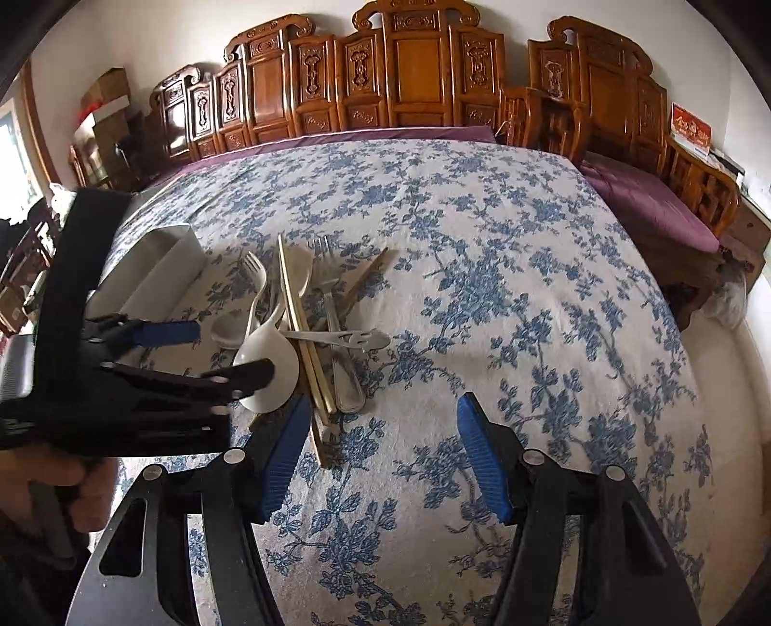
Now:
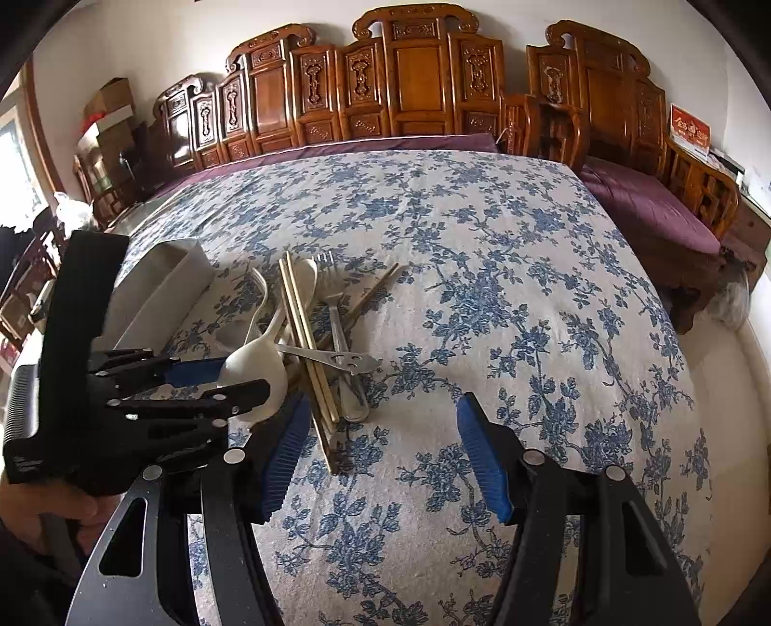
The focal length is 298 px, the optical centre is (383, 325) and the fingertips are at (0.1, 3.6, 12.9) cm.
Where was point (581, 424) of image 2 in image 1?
[584, 417]
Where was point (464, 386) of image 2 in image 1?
[464, 376]
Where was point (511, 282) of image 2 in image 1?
[512, 271]
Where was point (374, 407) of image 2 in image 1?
[370, 397]
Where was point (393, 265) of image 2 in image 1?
[391, 252]
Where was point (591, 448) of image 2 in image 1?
[595, 443]
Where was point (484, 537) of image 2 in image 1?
[484, 535]
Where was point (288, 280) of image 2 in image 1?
[281, 265]
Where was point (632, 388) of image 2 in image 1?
[636, 381]
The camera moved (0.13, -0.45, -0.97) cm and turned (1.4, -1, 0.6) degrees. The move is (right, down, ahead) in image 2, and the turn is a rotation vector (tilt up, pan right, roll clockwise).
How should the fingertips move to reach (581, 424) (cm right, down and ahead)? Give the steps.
Match in image 1: (584, 417)
Lens distortion: too large to triangulate
Depth by eye ≈ 16.9 cm
Right of the camera ≈ 14.1 cm
Down from the camera ≈ 7.1 cm
From the fingertips = (right, down, depth) - fingertips = (14.1, 7.1, 16.9) - (0.1, 3.6, 12.9) = (14.0, 3.5, 4.0) cm
Between the fingers? no
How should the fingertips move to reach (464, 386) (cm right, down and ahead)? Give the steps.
Match in image 1: (464, 376)
Lens distortion: small
Corrected for the turn = (464, 376) rotated by (-1.4, 1, -0.6) degrees = (471, 383)
Parallax in x = 471 - 464 = 7 px, too small to triangulate
Depth by eye ≈ 20.5 cm
Right of the camera ≈ 5.8 cm
Down from the camera ≈ 4.4 cm
From the fingertips = (right, down, depth) - fingertips = (5.8, 4.4, 20.5) - (0.1, 3.6, 12.9) = (5.7, 0.8, 7.6) cm
Between the fingers? no
